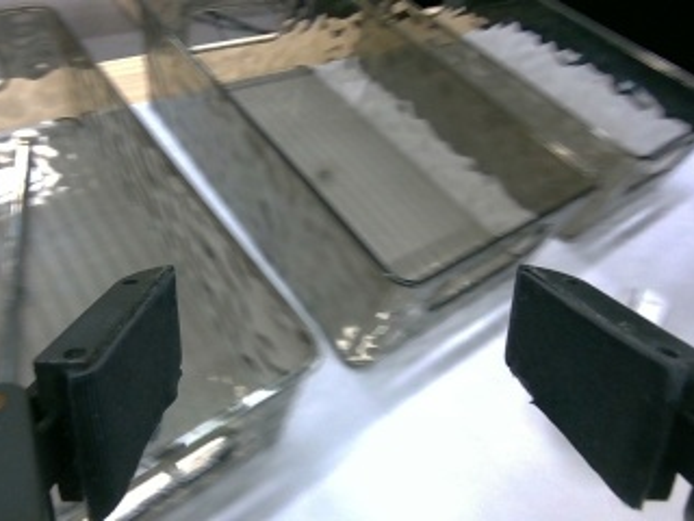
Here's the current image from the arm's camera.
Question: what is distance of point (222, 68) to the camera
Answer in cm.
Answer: 36.4 centimetres

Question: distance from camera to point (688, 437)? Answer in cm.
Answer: 6.9 centimetres

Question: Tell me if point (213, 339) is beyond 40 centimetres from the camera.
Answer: No

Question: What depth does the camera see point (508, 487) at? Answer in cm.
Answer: 22.2 centimetres

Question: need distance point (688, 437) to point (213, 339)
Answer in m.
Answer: 0.197 metres

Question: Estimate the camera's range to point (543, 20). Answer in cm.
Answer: 45.1 centimetres

